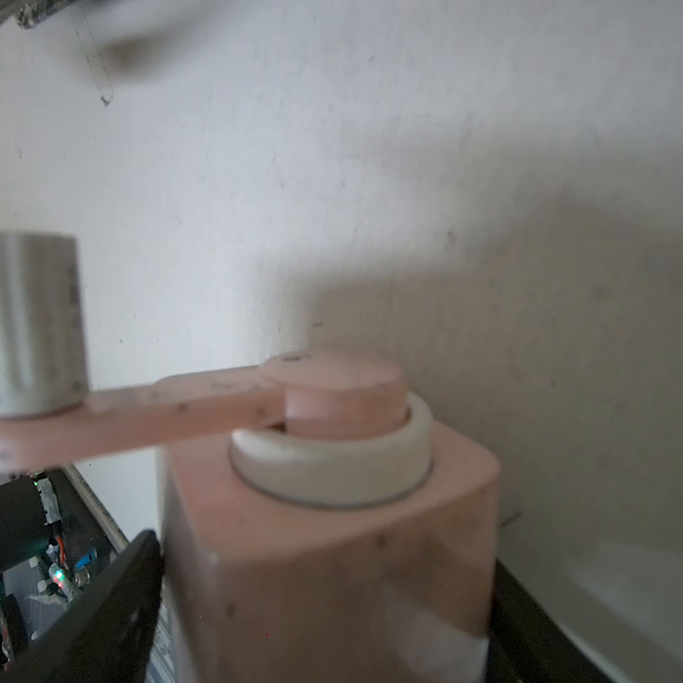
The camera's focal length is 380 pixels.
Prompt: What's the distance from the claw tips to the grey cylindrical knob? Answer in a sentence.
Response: The separation between the fingertips and the grey cylindrical knob measures 8 centimetres.

